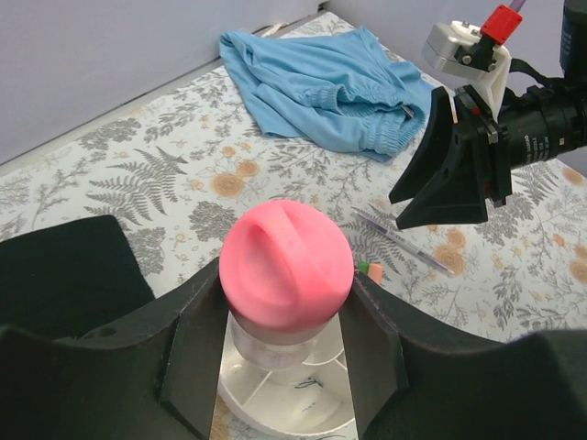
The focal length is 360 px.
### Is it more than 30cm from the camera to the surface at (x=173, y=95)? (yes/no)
yes

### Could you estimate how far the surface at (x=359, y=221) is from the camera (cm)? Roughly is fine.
Close to 49cm.

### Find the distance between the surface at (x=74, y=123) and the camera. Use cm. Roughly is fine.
Roughly 48cm from the viewpoint.

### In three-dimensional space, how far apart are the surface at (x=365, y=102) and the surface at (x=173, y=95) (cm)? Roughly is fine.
Roughly 30cm.

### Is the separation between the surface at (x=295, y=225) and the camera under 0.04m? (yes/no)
no

